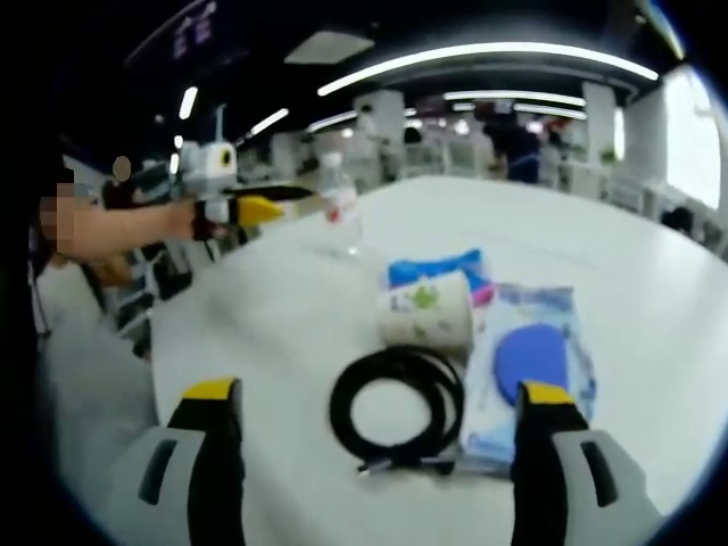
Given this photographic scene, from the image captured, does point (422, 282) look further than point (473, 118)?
No

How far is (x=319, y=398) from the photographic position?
19.2 centimetres

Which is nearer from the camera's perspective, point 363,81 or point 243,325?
point 243,325

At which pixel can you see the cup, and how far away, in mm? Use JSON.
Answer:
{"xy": [427, 309], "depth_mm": 196}

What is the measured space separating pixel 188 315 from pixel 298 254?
0.251 m

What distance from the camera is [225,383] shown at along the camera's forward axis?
0.084 m

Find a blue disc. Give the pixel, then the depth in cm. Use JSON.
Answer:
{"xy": [532, 352], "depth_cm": 17.9}

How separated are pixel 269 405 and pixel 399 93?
15.920 feet

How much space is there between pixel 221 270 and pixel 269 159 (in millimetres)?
4594

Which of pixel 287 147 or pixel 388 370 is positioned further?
pixel 287 147

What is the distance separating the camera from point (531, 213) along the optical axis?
509 millimetres

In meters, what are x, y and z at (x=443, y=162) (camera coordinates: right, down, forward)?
(0.828, -1.399, 2.619)

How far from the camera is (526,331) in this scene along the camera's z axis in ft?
0.663

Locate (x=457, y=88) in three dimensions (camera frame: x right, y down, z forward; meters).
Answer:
(1.517, -3.457, 3.221)

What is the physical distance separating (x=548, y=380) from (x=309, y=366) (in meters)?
0.224

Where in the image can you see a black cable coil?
(398,410)

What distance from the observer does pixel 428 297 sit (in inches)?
7.91

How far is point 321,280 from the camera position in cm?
36.8

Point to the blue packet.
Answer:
[438,270]

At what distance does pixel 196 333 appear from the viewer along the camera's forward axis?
0.285 m

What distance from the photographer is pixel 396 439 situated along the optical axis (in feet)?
0.495

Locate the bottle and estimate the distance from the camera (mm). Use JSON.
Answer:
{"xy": [339, 205], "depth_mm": 378}
